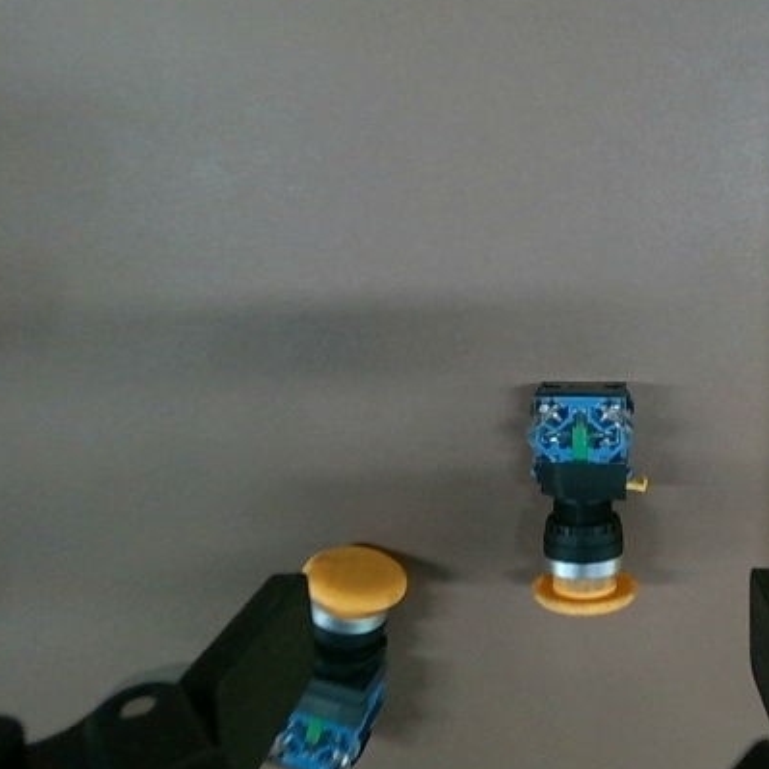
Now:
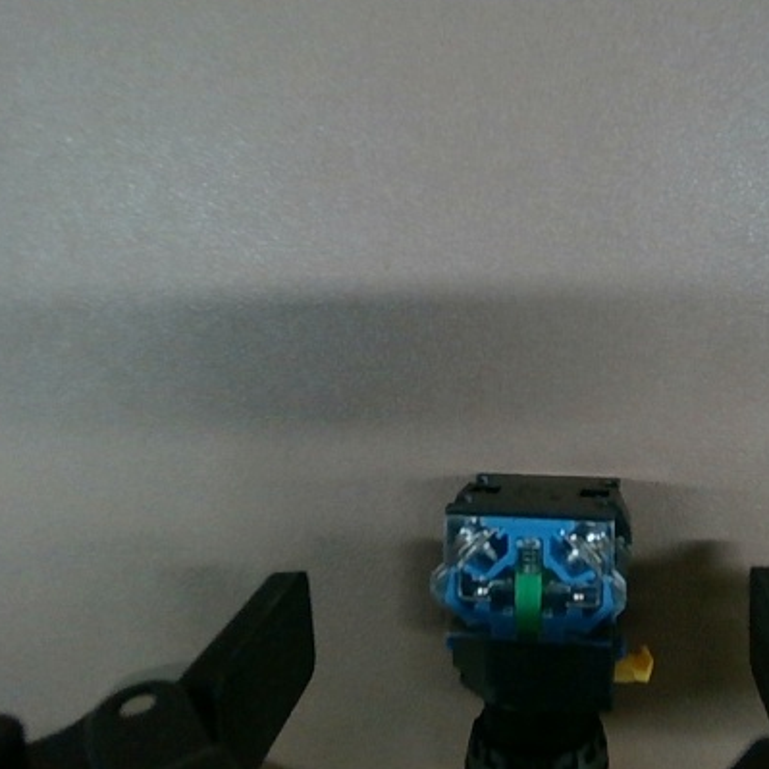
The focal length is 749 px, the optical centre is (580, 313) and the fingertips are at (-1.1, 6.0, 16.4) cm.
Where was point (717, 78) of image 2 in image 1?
[677, 148]
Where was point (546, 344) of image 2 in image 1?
[581, 305]
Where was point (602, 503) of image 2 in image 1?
[618, 391]
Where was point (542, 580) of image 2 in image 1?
[587, 431]
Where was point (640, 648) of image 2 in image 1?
[640, 474]
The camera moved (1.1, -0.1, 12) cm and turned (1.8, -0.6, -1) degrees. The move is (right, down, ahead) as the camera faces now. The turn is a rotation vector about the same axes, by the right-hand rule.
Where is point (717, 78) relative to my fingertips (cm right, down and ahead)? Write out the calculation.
Same point in image 1: (677, 148)
Lens distortion: small
With the camera's turn undone = (677, 148) rotated by (-1.8, 0.6, 1) degrees = (687, 174)
Disparity in y = 174 - 78 = 96 px
Pixels from centre = 174 - 313 = -139 px
Depth = (focal length × move down - pixels from centre × move ahead) / disparity = (749 × (-0.1) - (-139) × 12) / 96 = (-74.9 - (-1668)) / 96 = 1593.1 / 96 = 16.6 cm
Right of the camera = (x - centre x) × depth / focal length = (717 - 580) × 16.6 / 749 = 3.0 cm
Down from the camera = (y - centre y) × depth / focal length = (78 - 313) × 16.6 / 749 = -5.2 cm
Offset = (right, down, depth) - fingertips = (3.0, -5.2, 16.6) - (-1.1, 6.0, 16.4) = (4.1, -11.2, 0.2) cm
Between the fingers? no
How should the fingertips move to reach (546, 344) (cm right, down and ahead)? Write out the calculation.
Same point in image 1: (581, 305)
Lens distortion: small
With the camera's turn undone = (581, 305) rotated by (-1.8, 0.6, 1) degrees = (589, 329)
Disparity in x = 589 - 546 = 43 px
Pixels from centre = 589 - 580 = 9 px
Depth = (focal length × move right - pixels from centre × move ahead) / disparity = (749 × 1.1 - 9 × 12) / 43 = (823.9 - 108) / 43 = 715.9 / 43 = 16.6 cm
Right of the camera = (x - centre x) × depth / focal length = (546 - 580) × 16.6 / 749 = -0.8 cm
Down from the camera = (y - centre y) × depth / focal length = (344 - 313) × 16.6 / 749 = 0.7 cm
Offset = (right, down, depth) - fingertips = (-0.8, 0.7, 16.6) - (-1.1, 6.0, 16.4) = (0.3, -5.3, 0.2) cm
Between the fingers? no
